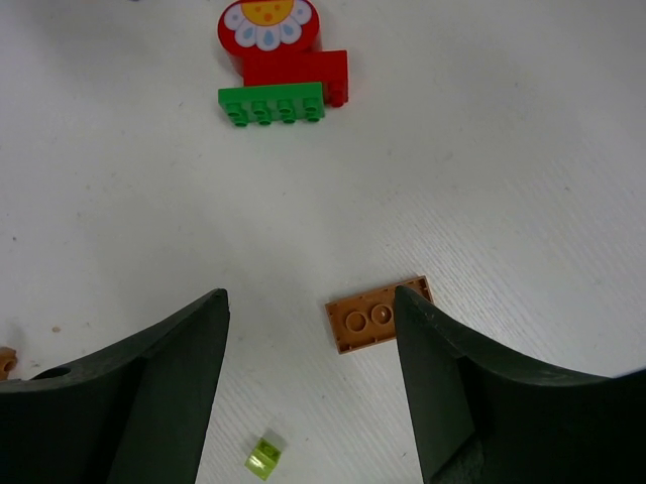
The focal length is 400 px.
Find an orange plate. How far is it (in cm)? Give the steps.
Position in the image: (361, 322)
Edge pixels: (375, 289), (389, 339)
Size in the image = sqrt((389 - 375)**2 + (339 - 289)**2) = 52 px
Physical size ~ 3.1 cm
Distance = focal length * physical size / size in the image = 400 * 3.1 / 52 = 23.8 cm
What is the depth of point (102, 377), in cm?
7.0
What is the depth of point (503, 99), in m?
0.261
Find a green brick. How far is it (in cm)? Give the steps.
Position in the image: (286, 103)
Edge pixels: (222, 108), (323, 101)
Size in the image = sqrt((323 - 222)**2 + (108 - 101)**2) = 101 px
Physical size ~ 6.3 cm
Distance = focal length * physical size / size in the image = 400 * 6.3 / 101 = 25.0 cm
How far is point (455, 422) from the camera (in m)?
0.081
